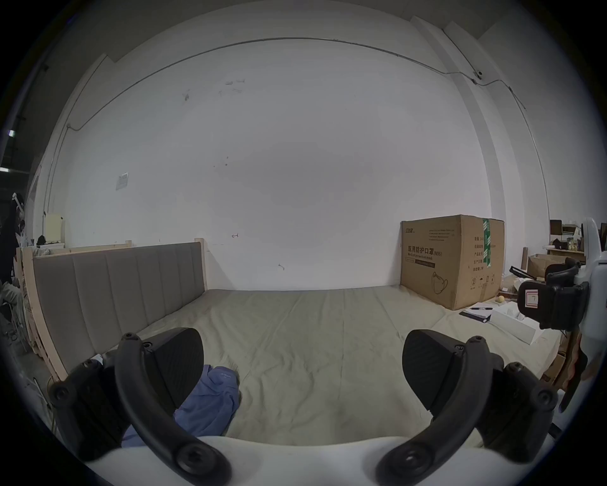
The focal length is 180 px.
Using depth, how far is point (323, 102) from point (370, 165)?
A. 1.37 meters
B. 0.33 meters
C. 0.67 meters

C.

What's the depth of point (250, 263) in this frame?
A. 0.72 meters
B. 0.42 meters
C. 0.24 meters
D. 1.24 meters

D.

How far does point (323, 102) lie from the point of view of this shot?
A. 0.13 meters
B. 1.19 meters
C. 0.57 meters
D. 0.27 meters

B.

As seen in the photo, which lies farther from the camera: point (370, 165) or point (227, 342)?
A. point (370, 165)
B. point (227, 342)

A.

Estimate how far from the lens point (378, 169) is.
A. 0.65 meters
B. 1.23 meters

B.

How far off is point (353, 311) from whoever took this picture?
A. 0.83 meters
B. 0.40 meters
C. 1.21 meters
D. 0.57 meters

A.

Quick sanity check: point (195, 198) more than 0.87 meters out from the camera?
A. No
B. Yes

B.

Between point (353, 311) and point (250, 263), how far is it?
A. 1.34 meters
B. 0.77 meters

B.

